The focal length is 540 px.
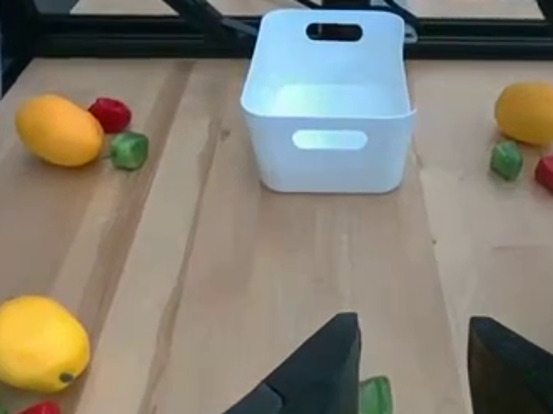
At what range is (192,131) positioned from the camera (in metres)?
0.557

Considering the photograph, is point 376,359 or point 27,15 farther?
point 27,15

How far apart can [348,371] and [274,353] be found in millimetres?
285

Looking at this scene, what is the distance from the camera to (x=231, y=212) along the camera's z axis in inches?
18.18

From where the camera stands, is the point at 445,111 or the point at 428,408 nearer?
the point at 428,408

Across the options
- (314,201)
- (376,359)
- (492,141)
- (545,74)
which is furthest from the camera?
(545,74)

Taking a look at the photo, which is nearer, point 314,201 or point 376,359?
point 376,359

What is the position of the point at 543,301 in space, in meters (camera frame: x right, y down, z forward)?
(0.194, 0.068, 0.364)

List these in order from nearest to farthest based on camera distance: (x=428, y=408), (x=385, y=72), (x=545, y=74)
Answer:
(x=428, y=408) < (x=385, y=72) < (x=545, y=74)

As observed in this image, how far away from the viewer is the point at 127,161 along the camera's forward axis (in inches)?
19.85

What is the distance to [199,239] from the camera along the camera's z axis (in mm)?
441

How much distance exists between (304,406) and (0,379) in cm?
35.1

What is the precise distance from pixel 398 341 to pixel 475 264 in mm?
96

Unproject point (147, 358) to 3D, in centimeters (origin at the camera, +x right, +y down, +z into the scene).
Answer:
(-8.2, 9.9, 36.2)

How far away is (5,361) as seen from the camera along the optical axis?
0.325 m

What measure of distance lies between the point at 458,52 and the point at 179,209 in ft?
1.276

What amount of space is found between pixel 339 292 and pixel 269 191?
0.423 ft

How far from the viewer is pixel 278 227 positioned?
0.443 meters

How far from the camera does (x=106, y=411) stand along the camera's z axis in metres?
0.336

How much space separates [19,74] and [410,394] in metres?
0.563

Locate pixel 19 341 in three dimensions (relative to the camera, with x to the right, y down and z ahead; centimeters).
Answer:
(-14.3, 7.7, 32.6)

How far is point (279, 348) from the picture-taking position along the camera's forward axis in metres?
0.358

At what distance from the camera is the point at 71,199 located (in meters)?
0.489
